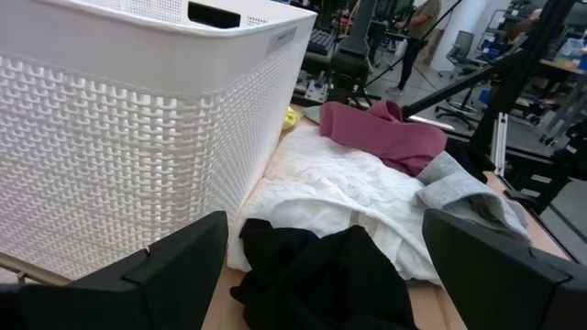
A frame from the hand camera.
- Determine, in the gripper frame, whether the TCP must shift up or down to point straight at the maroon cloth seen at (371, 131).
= down
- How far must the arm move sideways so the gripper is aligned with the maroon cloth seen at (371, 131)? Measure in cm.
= 10.3 to the right
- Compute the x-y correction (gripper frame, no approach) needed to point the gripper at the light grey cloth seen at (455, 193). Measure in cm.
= 13.2 to the right, 5.6 down
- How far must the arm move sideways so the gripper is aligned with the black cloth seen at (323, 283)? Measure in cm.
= 1.1 to the right
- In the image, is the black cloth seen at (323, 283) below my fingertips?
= Yes.
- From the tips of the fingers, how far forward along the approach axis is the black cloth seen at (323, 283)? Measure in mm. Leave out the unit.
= 91
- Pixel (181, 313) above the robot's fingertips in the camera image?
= No.
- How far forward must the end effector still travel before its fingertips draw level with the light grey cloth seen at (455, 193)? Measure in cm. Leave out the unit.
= 14.4
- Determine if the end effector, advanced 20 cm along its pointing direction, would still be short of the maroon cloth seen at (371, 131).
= Yes.
